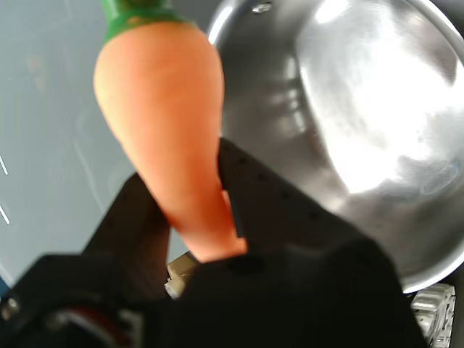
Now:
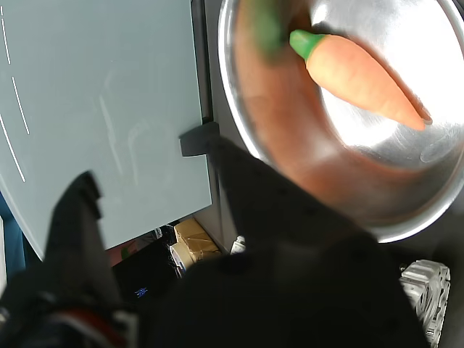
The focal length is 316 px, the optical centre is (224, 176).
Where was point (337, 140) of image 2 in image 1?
[332, 180]
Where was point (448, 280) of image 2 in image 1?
[453, 295]
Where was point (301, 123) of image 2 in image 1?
[294, 168]
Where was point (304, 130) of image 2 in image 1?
[298, 175]
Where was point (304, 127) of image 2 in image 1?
[298, 172]
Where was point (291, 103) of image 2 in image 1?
[282, 148]
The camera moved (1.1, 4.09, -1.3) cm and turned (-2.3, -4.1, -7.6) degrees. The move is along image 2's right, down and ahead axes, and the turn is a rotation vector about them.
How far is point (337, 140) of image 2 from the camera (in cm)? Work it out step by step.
Same point in image 1: (332, 180)
Lens distortion: too large to triangulate
Depth ≈ 28.0 cm
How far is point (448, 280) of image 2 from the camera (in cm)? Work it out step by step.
Same point in image 1: (453, 295)
Lens distortion: too large to triangulate
Depth ≈ 21.9 cm
